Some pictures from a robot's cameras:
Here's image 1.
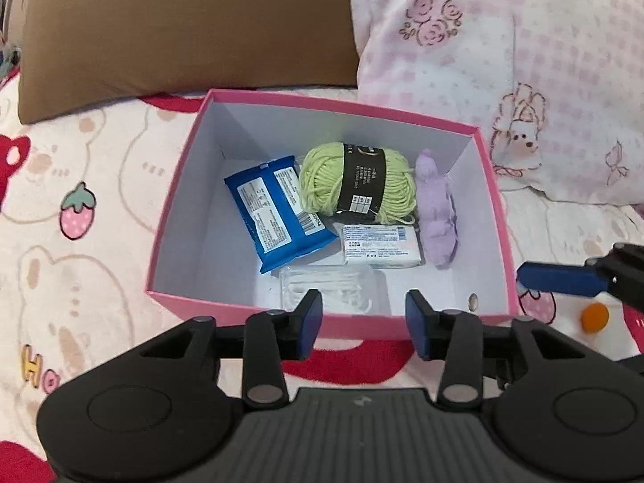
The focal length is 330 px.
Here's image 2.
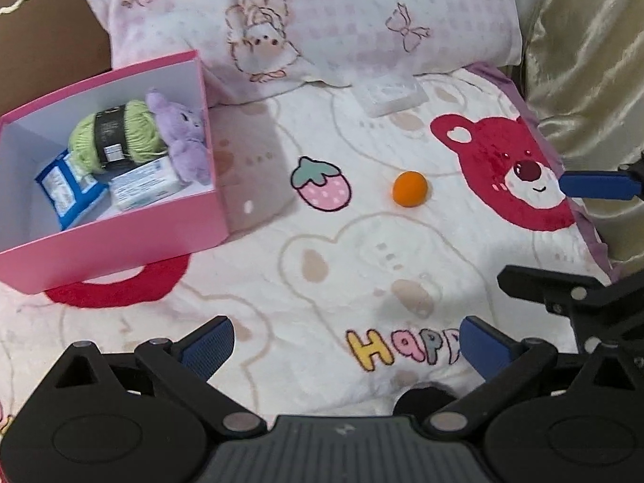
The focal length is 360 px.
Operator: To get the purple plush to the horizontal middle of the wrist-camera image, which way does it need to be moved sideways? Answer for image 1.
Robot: left
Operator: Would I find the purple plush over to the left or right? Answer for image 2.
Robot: left
